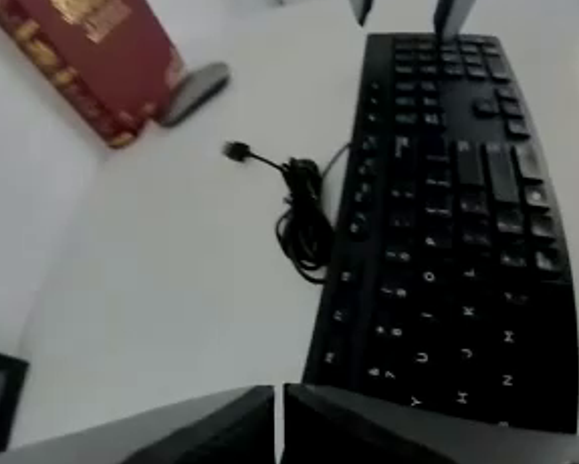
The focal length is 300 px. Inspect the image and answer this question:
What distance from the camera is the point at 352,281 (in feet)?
0.497

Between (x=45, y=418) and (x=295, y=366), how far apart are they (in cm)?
21.5

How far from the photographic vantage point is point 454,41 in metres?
0.234

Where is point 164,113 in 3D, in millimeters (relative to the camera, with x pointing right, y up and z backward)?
(-141, 135, -315)

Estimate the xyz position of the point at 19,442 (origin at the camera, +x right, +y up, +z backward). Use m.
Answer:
(-0.229, -0.184, -0.173)

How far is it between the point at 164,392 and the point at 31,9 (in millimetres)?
345

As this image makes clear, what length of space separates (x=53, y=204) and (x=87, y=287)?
0.117 metres

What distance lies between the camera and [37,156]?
253 millimetres

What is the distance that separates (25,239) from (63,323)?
0.330 feet

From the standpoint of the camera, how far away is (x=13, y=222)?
0.230m

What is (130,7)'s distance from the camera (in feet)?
0.964

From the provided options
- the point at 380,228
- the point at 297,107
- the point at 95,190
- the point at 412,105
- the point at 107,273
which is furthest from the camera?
the point at 95,190

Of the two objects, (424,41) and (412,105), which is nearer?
(412,105)

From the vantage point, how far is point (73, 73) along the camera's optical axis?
244mm

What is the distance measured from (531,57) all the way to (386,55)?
143 mm

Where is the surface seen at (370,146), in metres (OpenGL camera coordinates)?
(0.053, 0.056, -0.194)

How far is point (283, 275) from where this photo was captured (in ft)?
0.613

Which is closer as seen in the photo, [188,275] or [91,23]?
[188,275]

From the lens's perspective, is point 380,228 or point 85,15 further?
point 85,15

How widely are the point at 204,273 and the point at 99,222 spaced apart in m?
0.151

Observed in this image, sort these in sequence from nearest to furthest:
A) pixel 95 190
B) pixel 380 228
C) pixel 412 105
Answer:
1. pixel 380 228
2. pixel 412 105
3. pixel 95 190

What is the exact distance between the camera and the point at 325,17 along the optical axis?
1.163 ft

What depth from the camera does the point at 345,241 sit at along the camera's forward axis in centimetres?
16.4
